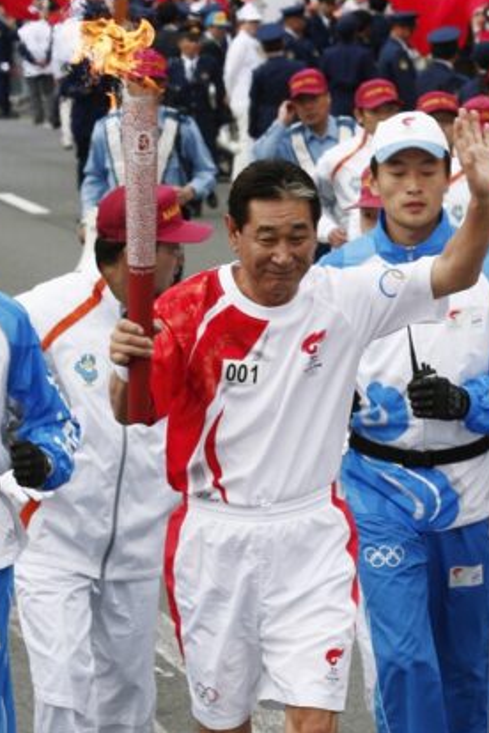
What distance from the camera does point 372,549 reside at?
719cm

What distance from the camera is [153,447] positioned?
730cm

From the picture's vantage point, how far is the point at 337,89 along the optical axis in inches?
818

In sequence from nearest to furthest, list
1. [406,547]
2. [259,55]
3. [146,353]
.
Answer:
[146,353] → [406,547] → [259,55]

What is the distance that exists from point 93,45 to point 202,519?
1326 millimetres

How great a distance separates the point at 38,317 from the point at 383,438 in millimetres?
946

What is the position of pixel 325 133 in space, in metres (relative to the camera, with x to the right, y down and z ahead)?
(0.44, -1.26, 15.14)

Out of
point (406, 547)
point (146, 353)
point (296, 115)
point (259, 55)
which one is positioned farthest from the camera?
point (259, 55)

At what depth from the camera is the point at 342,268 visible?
7.06 m

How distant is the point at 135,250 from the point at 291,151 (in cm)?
929

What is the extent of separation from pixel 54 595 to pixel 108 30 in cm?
196

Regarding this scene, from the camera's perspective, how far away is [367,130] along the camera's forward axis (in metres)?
14.0

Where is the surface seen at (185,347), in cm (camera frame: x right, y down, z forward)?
(-14, -4, 650)

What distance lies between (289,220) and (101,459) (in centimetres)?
107

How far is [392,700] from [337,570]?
2.38 feet

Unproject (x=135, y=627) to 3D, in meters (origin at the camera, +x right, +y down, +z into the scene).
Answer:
(-0.29, 0.68, 7.39)

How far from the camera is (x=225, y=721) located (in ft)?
21.5

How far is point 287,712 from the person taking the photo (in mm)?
6431

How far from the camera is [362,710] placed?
888 cm

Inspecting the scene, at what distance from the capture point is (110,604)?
735 centimetres

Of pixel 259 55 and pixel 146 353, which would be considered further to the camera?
pixel 259 55

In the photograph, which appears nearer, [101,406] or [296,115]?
[101,406]
